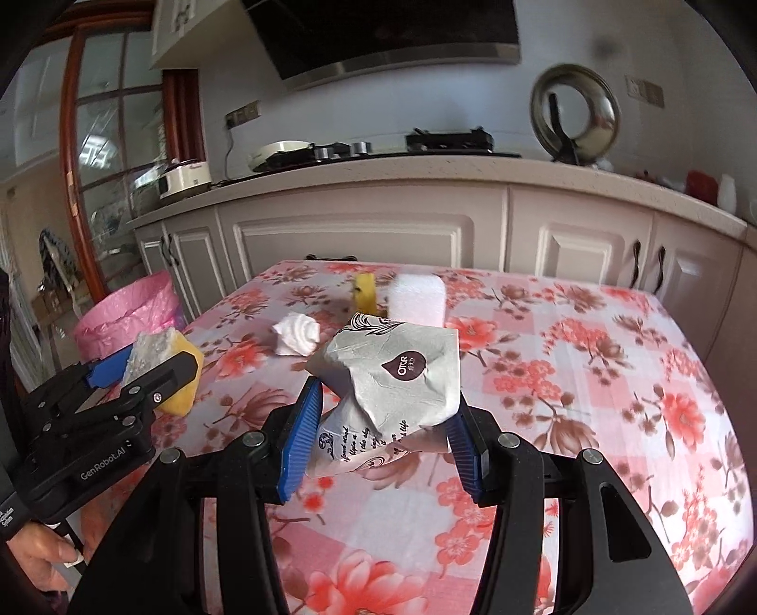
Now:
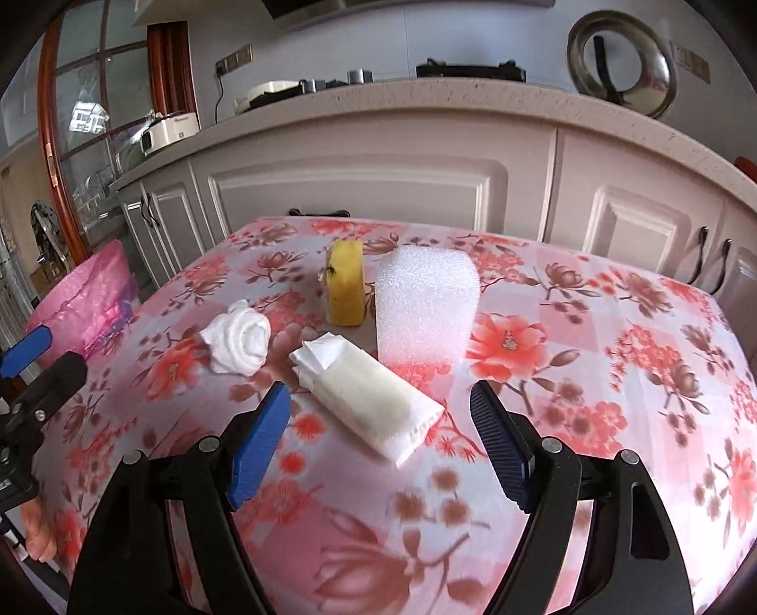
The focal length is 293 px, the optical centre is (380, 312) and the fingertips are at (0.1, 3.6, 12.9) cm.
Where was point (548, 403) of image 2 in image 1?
[496, 360]
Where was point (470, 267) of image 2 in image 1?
[447, 291]
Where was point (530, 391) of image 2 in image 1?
[484, 355]
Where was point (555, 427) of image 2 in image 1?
[501, 372]
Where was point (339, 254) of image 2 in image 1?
[361, 280]
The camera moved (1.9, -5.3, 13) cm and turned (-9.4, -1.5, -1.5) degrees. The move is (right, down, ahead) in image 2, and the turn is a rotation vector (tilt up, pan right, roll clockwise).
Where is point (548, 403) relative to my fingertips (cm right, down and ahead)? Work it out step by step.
In image 1: (496, 360)
Lens distortion: too large to triangulate
Depth by eye ≈ 16.4 cm
Right of the camera ≈ 11.1 cm
Down from the camera ≈ 6.0 cm
Offset = (right, down, depth) - fingertips = (11.1, 6.0, 16.4) - (0.1, 3.6, 12.9) = (11.0, 2.4, 3.5) cm
Between the fingers? no
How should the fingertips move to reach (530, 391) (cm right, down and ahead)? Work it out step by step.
In image 1: (484, 355)
Lens distortion: too large to triangulate
Depth by eye ≈ 17.4 cm
Right of the camera ≈ 10.1 cm
Down from the camera ≈ 5.3 cm
Offset = (right, down, depth) - fingertips = (10.1, 5.3, 17.4) - (0.1, 3.6, 12.9) = (10.0, 1.7, 4.5) cm
Between the fingers? no
